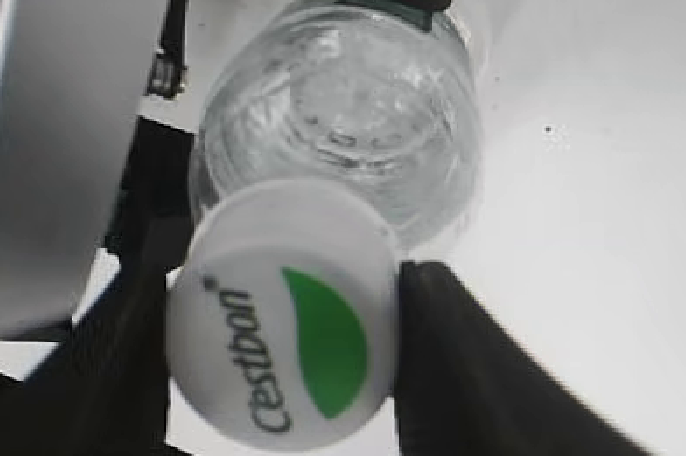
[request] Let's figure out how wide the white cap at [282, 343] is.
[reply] 2.9 centimetres
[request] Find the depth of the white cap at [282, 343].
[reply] 10.6 centimetres
